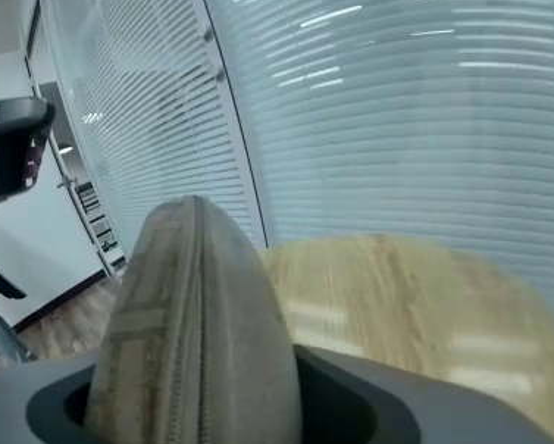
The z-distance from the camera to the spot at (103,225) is two hundred three centimetres.
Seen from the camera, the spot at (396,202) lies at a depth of forty-one centimetres.
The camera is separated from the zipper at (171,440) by four centimetres.
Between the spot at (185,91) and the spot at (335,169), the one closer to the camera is the spot at (335,169).
